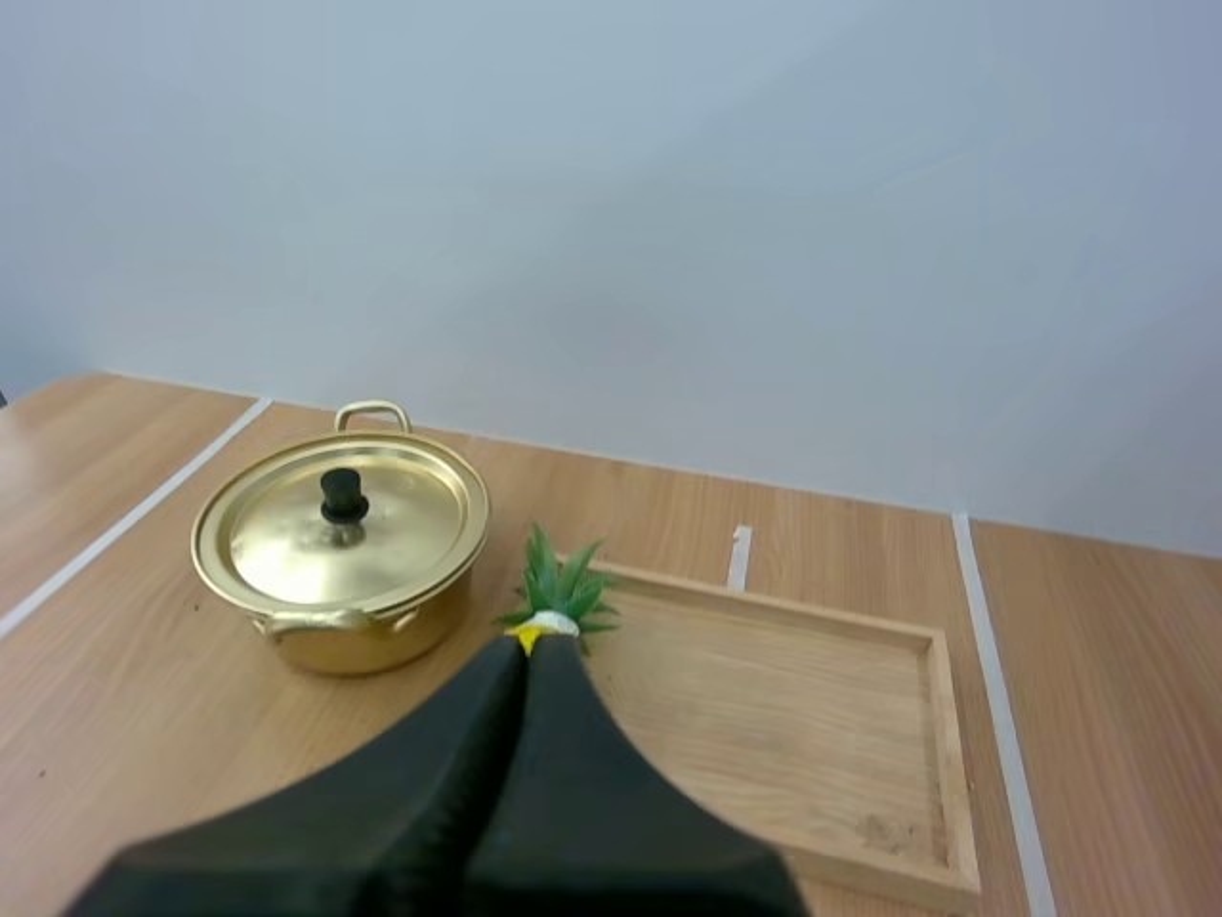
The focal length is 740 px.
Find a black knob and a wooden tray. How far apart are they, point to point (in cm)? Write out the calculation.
Black knob: pixel (346, 505), depth ~ 43.2 cm
Wooden tray: pixel (804, 721), depth ~ 41.7 cm
Difference in the image plane ~ 29.1 cm
Depth difference = 43.2 - 41.7 = 1.5 cm
Straight-line distance = sqrt(difference in the image plane**2 + depth difference**2) = sqrt(29.1**2 + 1.5**2) = 29.1 cm
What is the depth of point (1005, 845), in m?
0.371
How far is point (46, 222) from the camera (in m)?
0.626
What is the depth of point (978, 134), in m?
0.426
